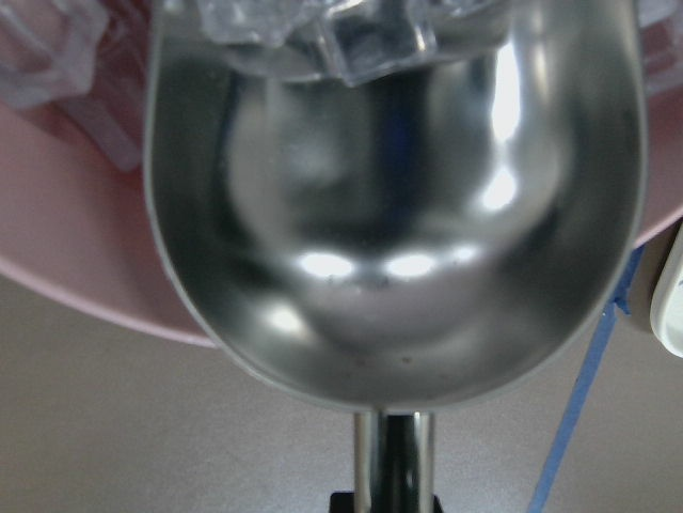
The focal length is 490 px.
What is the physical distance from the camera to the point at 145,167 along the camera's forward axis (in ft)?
0.327

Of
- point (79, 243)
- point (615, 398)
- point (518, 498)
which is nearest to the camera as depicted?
point (79, 243)

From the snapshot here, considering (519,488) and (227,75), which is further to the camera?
(519,488)

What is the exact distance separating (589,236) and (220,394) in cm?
17.2

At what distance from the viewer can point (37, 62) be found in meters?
0.105

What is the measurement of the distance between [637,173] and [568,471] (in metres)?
0.249

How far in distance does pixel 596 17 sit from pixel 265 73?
0.072 m

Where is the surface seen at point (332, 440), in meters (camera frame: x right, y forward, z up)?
(-0.005, 0.245, -0.092)

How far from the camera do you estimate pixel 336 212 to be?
0.116m

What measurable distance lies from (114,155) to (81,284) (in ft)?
0.123

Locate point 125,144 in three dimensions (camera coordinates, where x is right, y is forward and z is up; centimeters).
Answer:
(-5.3, 12.0, 2.7)

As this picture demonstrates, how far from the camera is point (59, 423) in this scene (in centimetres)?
21.2

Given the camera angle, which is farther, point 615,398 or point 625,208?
point 615,398

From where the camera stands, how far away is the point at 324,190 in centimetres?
11.6

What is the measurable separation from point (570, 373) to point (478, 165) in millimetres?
186

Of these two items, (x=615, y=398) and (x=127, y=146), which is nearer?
(x=127, y=146)

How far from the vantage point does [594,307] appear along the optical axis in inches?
4.23

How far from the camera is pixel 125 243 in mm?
112

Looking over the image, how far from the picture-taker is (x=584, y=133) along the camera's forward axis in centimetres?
10.7

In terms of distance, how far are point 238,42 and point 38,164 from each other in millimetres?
49

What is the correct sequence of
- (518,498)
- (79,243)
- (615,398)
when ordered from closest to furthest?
(79,243)
(615,398)
(518,498)

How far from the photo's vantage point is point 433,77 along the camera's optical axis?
113 millimetres

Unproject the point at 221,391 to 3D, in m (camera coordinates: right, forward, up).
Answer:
(-0.054, 0.221, -0.061)
